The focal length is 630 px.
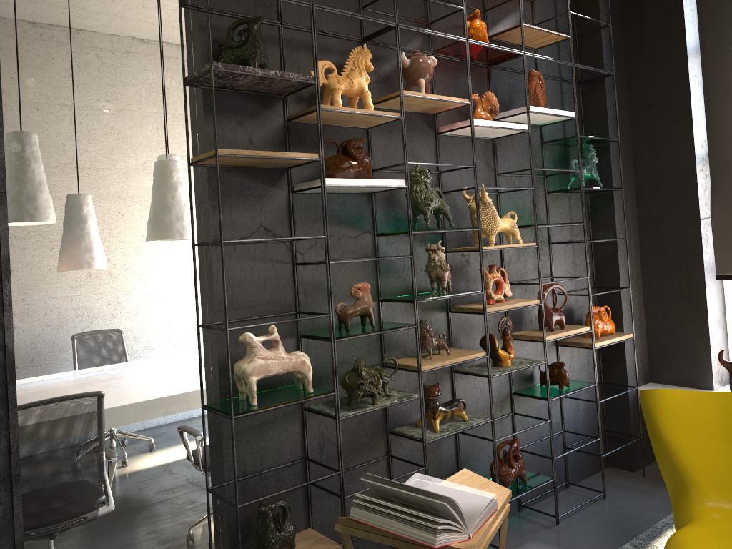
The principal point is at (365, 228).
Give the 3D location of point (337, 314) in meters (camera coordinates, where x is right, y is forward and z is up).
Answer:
(-0.13, 2.90, -0.40)

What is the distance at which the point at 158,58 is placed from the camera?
8.73 feet

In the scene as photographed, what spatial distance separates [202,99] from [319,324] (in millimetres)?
1159

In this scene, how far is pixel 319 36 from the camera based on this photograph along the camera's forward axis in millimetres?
3112

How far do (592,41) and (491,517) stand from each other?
3.34m

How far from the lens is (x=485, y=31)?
11.7 feet

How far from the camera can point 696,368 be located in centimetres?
428

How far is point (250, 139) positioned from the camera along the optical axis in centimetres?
284

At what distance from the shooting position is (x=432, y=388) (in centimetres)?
318

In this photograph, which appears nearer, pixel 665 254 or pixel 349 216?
pixel 349 216

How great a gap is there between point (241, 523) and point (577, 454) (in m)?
2.51

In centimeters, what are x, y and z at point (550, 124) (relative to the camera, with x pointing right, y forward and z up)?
(121, 416, 68)

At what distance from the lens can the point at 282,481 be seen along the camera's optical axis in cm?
283

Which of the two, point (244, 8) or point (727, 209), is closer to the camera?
point (244, 8)

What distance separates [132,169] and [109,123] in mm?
198

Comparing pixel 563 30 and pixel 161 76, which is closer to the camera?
pixel 161 76

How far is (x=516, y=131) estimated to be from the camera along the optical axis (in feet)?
12.1

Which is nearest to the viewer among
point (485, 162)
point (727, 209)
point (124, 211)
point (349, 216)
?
point (124, 211)

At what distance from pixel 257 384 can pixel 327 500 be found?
27.2 inches

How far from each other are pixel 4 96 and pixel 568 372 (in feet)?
11.8

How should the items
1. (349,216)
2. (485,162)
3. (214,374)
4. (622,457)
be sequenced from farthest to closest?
(622,457)
(485,162)
(349,216)
(214,374)

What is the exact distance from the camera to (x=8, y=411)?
7.28ft

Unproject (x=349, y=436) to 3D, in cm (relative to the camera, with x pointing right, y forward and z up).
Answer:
(-8, 308, -101)
